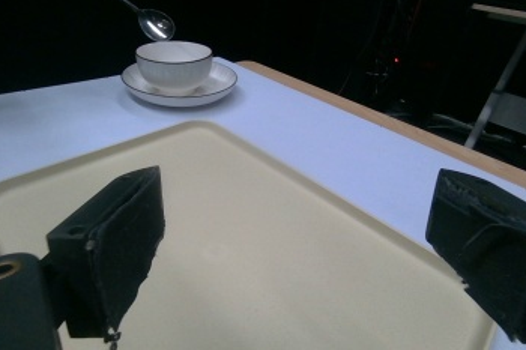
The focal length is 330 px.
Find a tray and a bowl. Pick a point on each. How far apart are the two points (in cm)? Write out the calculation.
Tray: at (283, 272), depth ≈ 26.3 cm
Bowl: at (179, 74), depth ≈ 46.2 cm
Difference across the image ≈ 25.6 cm
Depth difference = 46.2 − 26.3 = 19.9 cm
Total distance = √(difference across the image² + depth difference²) = √(25.6² + 19.9²) = 32.4 cm
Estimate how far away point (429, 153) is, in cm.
45.4
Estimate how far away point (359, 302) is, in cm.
24.7
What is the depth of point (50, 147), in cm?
37.2
